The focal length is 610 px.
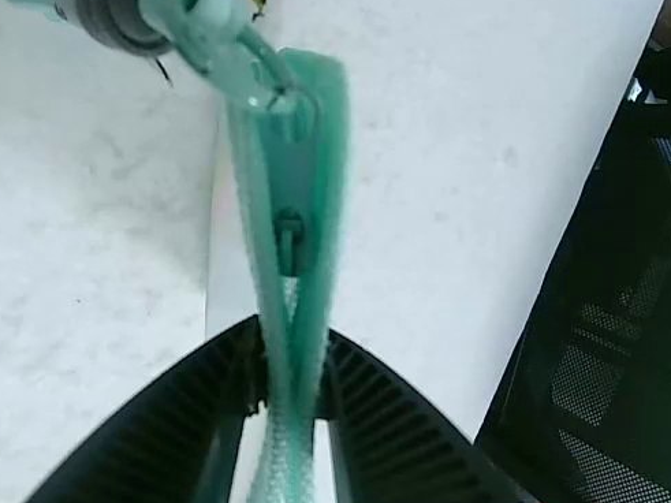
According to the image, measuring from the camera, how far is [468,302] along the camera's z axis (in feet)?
1.512

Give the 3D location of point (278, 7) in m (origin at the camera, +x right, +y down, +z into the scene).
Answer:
(-0.026, -0.111, 0.287)

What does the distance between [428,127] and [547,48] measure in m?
0.123

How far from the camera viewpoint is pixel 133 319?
0.932 feet

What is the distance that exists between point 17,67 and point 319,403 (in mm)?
177

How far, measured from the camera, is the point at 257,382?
0.127 m

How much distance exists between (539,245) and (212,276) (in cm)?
30.1

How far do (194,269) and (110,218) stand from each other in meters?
0.050

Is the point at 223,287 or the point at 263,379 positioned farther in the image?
the point at 223,287

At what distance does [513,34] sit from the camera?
407 mm

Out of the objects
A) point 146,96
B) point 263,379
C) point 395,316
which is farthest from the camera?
point 395,316

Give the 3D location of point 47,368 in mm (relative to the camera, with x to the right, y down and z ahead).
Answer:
(-126, 51, 265)

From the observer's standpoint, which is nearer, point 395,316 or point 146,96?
point 146,96

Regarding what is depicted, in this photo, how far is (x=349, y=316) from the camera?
1.239 feet

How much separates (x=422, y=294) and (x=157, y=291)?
197mm

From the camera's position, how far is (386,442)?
4.07 inches

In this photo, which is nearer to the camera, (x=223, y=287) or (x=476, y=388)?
(x=223, y=287)

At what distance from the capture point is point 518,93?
429 millimetres

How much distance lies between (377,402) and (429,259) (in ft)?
1.012

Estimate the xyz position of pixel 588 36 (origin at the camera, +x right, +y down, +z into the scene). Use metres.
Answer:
(0.184, -0.157, 0.463)

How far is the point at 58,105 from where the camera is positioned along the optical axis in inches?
9.32

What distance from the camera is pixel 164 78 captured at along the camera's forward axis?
26.0cm

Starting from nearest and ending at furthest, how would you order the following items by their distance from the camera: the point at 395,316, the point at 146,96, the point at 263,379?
1. the point at 263,379
2. the point at 146,96
3. the point at 395,316
